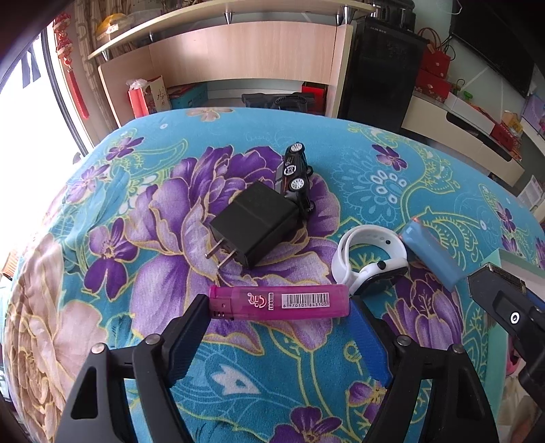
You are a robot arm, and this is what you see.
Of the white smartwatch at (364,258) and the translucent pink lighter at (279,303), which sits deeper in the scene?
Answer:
the white smartwatch
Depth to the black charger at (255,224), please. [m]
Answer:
0.14 m
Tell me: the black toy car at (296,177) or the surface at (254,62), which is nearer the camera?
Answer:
the black toy car at (296,177)
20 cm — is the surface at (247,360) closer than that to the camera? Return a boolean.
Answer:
true
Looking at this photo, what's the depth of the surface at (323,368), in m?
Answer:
0.11 m
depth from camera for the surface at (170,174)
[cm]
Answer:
19 cm
